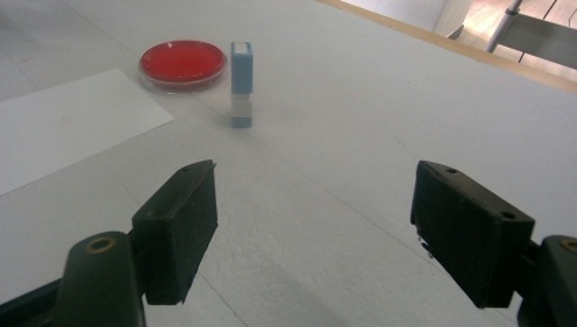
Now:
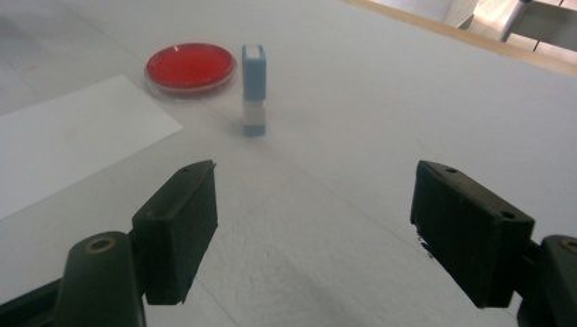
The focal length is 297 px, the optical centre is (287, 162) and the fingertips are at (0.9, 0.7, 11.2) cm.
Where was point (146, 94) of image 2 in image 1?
[139, 86]
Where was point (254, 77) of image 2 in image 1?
[242, 71]
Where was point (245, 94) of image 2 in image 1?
[233, 87]
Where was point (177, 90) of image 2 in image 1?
[169, 83]
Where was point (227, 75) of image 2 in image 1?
[218, 71]
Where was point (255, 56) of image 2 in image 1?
[242, 52]
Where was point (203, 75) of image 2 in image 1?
[195, 70]
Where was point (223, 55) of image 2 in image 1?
[215, 52]
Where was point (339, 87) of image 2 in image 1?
[325, 86]
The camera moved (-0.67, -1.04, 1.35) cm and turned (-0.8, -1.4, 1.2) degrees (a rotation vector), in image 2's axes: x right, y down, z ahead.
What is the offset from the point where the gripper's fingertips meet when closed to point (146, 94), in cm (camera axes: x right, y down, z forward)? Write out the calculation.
In image 1: (139, 86)
Lens distortion: small
With the camera's turn undone = (139, 86) rotated by (0.8, 1.4, -1.2) degrees = (146, 86)
Parallax in y = 86 − 94 = -8 px, too small to triangulate
Depth by eye ≈ 25.4 cm
Right of the camera ≈ -12.2 cm
Down from the camera ≈ -5.9 cm
From the fingertips = (right, down, depth) − fingertips = (-12.2, -5.9, 25.4) − (0.9, 0.7, 11.2) = (-13.1, -6.6, 14.2) cm
Between the fingers? no
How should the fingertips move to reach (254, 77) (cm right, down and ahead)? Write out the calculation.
In image 1: (242, 71)
Lens distortion: small
With the camera's turn undone = (242, 71) rotated by (0.8, 1.4, -1.2) degrees = (247, 68)
Parallax in y = 68 − 77 = -9 px, too small to triangulate
Depth by eye ≈ 18.9 cm
Right of the camera = (x − centre x) × depth / focal length = (254 − 287) × 18.9 / 297 = -2.1 cm
Down from the camera = (y − centre y) × depth / focal length = (77 − 162) × 18.9 / 297 = -5.4 cm
From the fingertips = (right, down, depth) − fingertips = (-2.1, -5.4, 18.9) − (0.9, 0.7, 11.2) = (-3.0, -6.1, 7.7) cm
Between the fingers? no
